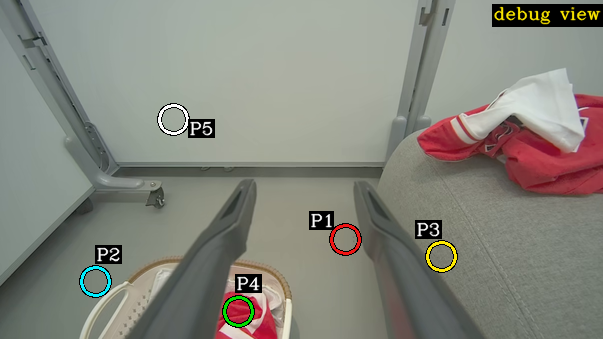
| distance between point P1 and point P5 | 645 mm |
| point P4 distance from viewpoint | 415 mm |
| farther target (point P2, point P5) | point P5 |
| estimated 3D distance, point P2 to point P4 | 456 mm |
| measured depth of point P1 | 665 mm |
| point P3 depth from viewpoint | 277 mm |
